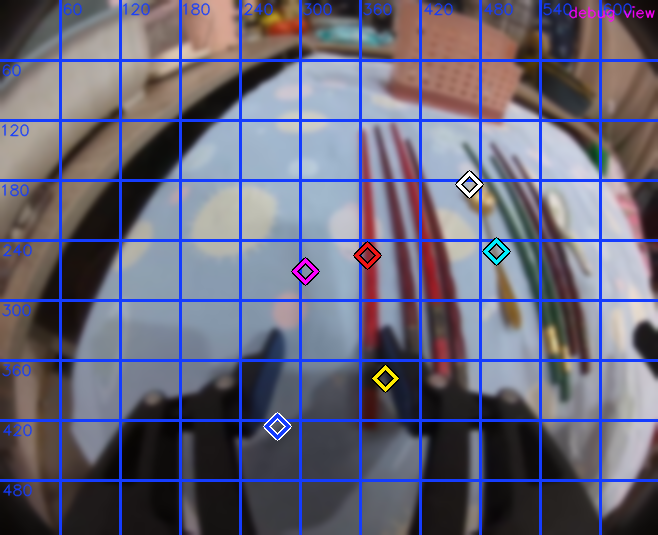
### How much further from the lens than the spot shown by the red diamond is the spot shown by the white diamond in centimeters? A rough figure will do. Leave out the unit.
4

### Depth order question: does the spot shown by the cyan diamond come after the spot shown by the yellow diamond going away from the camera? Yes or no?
yes

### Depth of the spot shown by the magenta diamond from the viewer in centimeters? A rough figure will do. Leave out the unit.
14

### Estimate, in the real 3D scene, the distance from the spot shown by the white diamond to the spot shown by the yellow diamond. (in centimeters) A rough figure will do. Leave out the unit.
17

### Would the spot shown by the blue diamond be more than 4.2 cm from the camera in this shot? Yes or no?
yes

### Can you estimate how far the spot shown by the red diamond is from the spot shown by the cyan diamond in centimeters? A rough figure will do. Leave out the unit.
10

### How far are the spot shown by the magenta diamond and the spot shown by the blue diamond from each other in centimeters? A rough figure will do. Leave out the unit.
8

